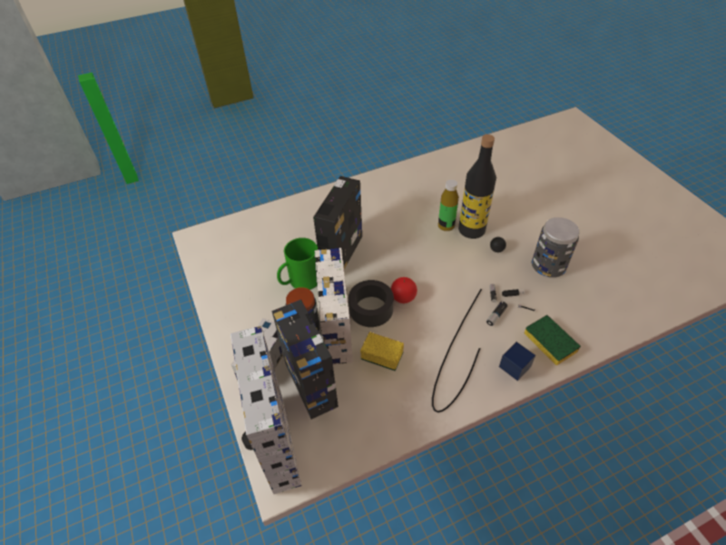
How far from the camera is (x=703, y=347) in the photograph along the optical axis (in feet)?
7.26

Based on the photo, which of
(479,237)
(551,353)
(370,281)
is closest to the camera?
(551,353)

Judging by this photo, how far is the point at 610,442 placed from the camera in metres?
1.96

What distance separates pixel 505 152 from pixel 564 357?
0.79m

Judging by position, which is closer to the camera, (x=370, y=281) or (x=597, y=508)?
(x=370, y=281)

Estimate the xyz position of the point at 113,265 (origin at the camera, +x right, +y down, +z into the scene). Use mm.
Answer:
(-1232, -34, 2610)

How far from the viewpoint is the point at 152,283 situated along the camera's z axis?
2.53 meters

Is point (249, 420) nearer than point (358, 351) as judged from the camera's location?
Yes

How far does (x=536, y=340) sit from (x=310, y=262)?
55.9 centimetres

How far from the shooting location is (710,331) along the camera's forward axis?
2267mm

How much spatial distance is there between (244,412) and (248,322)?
0.47 m

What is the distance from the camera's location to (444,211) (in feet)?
4.67

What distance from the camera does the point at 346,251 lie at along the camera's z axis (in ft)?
4.47

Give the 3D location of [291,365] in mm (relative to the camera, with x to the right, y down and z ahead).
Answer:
(-146, 190, 1078)

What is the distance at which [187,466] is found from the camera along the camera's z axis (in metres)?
1.94

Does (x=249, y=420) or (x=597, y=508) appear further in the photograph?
(x=597, y=508)

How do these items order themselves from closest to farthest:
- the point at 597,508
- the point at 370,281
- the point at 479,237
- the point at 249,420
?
1. the point at 249,420
2. the point at 370,281
3. the point at 479,237
4. the point at 597,508

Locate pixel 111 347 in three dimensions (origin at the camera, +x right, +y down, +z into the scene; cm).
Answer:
(-109.4, 32.5, 229.2)

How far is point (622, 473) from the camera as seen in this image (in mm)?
1881

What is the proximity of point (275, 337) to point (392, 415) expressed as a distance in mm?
305

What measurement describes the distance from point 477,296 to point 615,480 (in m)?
1.06

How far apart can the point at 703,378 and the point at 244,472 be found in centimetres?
183.6

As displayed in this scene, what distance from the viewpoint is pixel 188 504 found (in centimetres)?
185.1
